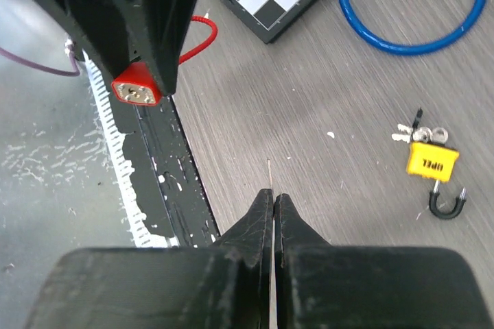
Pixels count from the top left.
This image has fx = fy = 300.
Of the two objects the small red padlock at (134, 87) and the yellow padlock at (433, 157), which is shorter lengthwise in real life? small red padlock
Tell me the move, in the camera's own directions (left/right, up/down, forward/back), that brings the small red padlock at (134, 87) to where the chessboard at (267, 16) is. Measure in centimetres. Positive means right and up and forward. (8.8, 15.2, 20.0)
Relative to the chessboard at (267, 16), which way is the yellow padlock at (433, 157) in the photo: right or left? right
